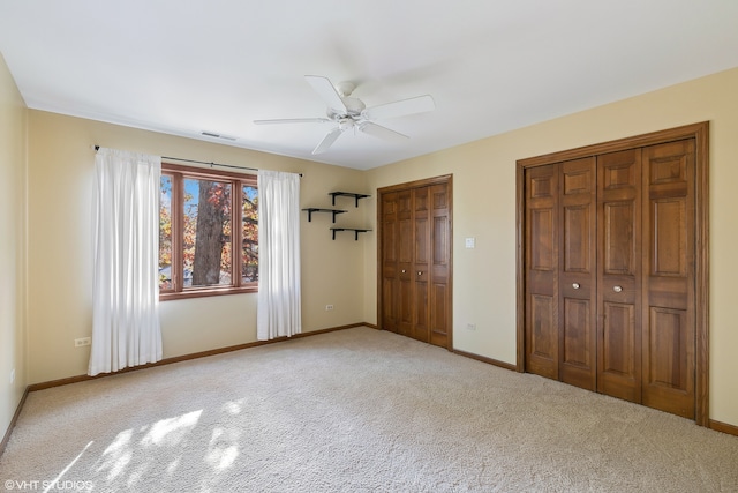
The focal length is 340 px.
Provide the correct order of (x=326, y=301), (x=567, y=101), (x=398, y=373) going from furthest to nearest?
1. (x=326, y=301)
2. (x=398, y=373)
3. (x=567, y=101)

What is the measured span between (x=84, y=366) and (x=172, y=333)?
78 cm

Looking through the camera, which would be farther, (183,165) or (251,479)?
(183,165)

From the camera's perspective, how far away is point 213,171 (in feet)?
13.5

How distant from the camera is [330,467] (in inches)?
80.0

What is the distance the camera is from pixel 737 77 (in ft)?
7.73

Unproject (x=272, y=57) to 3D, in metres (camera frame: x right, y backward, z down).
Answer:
(-0.63, -2.23, -1.25)

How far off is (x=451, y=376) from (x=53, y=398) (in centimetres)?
359

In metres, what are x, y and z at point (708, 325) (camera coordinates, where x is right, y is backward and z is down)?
(2.46, -2.45, 0.57)

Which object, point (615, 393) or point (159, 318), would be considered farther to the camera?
point (159, 318)

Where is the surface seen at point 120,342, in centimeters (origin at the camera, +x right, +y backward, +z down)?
(-247, -336, 95)

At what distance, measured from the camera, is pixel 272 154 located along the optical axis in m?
4.57

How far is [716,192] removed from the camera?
7.96 ft

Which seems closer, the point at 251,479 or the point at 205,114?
the point at 251,479

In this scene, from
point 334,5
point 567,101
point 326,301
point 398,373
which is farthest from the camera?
point 326,301

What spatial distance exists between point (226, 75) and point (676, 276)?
3753 mm

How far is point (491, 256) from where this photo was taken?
3.84 metres

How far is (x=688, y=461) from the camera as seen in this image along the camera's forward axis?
2.07 metres

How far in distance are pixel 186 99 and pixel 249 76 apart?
799mm

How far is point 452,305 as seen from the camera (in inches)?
168

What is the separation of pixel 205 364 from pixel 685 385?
14.5 feet

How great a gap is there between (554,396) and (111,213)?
14.9 feet

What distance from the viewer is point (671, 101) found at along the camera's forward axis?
2627 mm
